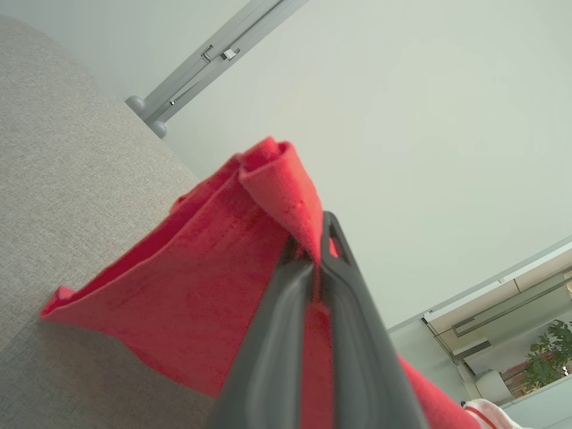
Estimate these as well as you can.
Query: Could you check which is nearer to the camera, the surface at x=361, y=215 or the surface at x=31, y=99?
Result: In the comparison between the surface at x=361, y=215 and the surface at x=31, y=99, the closer to the camera is the surface at x=31, y=99.
Query: Estimate, in the real 3D scene, the distance from the surface at x=305, y=97 to the surface at x=472, y=222.
Result: In the real scene, the surface at x=305, y=97 and the surface at x=472, y=222 are separated by 57.1 cm, point to point.
Query: What distance separates the surface at x=277, y=50 from the surface at x=31, y=99?
Result: Taking depth into account, the surface at x=277, y=50 and the surface at x=31, y=99 are 47.5 cm apart.
Query: camera to the surface at x=305, y=97 distance pls
Result: The surface at x=305, y=97 appears at a camera distance of 65.6 cm.
Query: For this image, is the camera closer to the surface at x=277, y=50 or not, when compared with the surface at x=541, y=326? Yes or no?
Result: yes
Query: So how far away from us is the surface at x=472, y=222 in this picture?
Result: The surface at x=472, y=222 appears at a camera distance of 78.1 cm.
Query: How far is the surface at x=302, y=39 from the surface at x=541, y=326?
Result: Measured in 3D, the distance from the surface at x=302, y=39 to the surface at x=541, y=326 is 451.2 cm.
